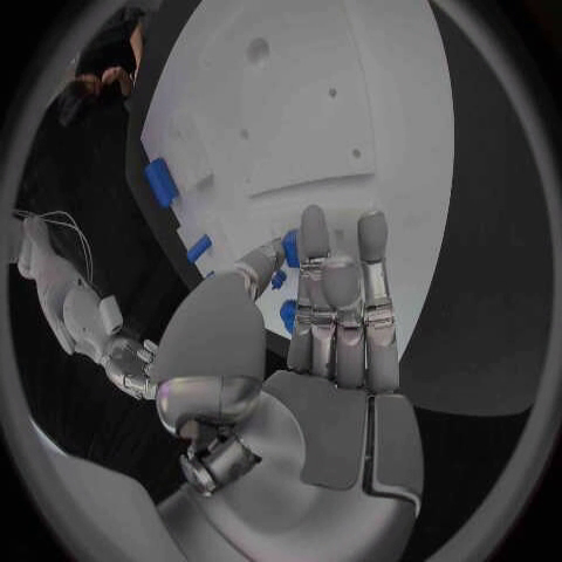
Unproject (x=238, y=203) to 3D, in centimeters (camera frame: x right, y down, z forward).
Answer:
(-4.4, -6.2, 14.9)

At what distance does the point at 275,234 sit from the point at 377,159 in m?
0.10

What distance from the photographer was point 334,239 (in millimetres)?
119

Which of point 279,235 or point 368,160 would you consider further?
point 279,235

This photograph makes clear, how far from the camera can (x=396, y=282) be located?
11.7 cm

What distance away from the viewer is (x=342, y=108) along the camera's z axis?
6.2 centimetres

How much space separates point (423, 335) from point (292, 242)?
171 millimetres

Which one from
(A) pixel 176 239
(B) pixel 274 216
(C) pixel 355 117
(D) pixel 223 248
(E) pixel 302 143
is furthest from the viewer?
(A) pixel 176 239

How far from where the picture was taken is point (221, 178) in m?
0.14

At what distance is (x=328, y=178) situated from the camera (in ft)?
0.31

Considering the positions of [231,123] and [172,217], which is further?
[172,217]

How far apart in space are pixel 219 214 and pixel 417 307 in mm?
222

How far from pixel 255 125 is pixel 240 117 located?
1.5 centimetres

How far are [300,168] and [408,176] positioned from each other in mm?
68

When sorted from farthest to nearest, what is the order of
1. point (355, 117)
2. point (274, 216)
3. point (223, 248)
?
1. point (223, 248)
2. point (274, 216)
3. point (355, 117)

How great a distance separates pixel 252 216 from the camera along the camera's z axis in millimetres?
150

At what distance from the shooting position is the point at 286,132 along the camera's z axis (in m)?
0.09

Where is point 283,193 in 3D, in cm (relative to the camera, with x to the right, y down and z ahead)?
(0.1, -5.4, 11.8)

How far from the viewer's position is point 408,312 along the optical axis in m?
0.13

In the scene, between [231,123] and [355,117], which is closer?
[355,117]

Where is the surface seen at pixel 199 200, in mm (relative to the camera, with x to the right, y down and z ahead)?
(-107, -82, 180)

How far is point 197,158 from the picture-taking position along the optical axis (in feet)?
0.42

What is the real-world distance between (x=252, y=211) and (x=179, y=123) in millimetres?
105
